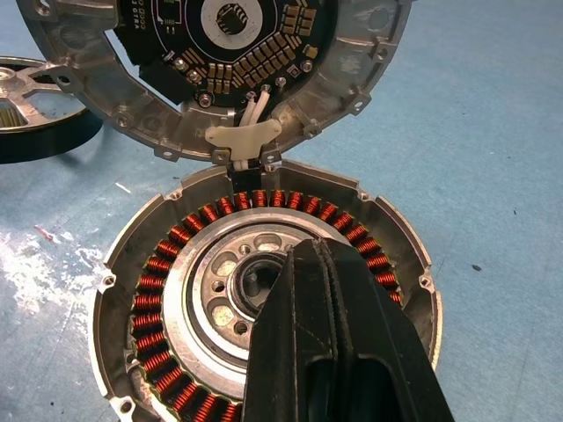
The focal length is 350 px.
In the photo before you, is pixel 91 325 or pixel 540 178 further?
pixel 540 178

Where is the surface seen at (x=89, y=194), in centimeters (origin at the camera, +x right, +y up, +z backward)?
(-8.7, 0.8, -15.9)

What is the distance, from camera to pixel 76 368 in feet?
0.38

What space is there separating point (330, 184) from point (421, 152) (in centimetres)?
7.6

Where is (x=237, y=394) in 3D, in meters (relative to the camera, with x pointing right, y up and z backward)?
(-0.010, -0.047, -0.089)

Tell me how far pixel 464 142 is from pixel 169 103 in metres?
0.15

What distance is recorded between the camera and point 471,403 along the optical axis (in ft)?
0.35

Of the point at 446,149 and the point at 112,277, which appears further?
the point at 446,149

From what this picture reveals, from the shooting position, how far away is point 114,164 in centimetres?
17.0

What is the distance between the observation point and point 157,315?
102 millimetres

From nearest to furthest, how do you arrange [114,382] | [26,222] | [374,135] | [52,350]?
1. [114,382]
2. [52,350]
3. [26,222]
4. [374,135]

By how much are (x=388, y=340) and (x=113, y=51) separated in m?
0.09

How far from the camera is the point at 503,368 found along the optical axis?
114 mm

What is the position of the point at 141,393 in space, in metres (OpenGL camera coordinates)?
(-0.036, -0.048, -0.092)

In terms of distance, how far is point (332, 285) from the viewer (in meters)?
0.07

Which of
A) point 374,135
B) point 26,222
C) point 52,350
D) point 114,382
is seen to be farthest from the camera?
point 374,135

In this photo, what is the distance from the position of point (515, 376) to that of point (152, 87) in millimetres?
146

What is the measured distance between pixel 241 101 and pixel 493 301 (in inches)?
4.53

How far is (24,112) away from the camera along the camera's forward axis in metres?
0.15

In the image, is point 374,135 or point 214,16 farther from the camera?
point 374,135

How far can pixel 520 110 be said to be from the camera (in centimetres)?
19.3

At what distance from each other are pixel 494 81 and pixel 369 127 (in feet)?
0.29

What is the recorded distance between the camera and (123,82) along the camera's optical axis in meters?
0.10
